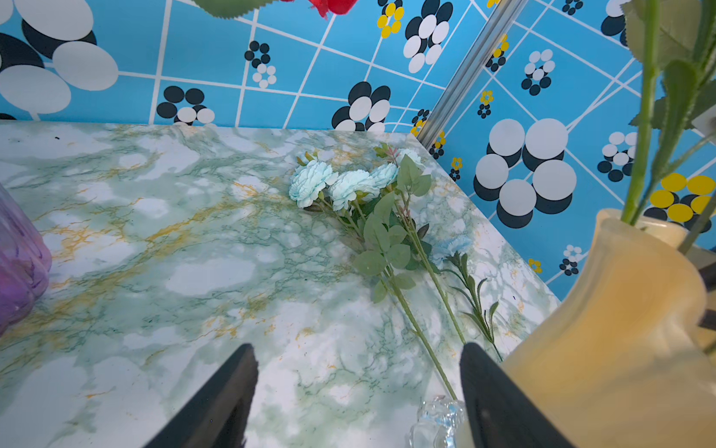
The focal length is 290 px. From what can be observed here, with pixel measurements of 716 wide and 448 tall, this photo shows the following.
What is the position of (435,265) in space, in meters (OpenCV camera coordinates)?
(0.121, 0.059, 0.460)

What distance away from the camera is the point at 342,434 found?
282mm

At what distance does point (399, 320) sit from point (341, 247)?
0.387ft

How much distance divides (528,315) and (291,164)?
464 millimetres

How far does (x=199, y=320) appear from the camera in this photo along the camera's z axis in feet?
0.930

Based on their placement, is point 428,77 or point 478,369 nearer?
point 478,369

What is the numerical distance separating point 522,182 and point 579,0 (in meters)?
0.335

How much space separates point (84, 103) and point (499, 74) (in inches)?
29.46

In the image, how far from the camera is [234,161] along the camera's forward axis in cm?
42.7

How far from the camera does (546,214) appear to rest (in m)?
0.625

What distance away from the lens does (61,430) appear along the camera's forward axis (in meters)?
0.208

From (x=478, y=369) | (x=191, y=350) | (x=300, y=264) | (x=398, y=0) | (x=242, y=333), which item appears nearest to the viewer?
(x=478, y=369)

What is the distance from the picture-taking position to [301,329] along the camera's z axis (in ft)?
1.058

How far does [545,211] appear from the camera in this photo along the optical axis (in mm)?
626

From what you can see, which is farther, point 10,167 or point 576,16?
point 576,16

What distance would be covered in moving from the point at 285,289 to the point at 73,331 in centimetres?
17.9

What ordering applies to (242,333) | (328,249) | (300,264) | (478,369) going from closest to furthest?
(478,369) < (242,333) < (300,264) < (328,249)

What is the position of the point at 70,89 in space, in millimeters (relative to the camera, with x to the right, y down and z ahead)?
(-342, -149, 325)

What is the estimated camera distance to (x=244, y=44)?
38.8 centimetres

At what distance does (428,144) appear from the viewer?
0.795 m

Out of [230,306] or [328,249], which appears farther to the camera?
[328,249]

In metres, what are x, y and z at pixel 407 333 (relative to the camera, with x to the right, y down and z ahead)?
(0.062, 0.128, 0.380)

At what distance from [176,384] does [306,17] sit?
1.464 ft
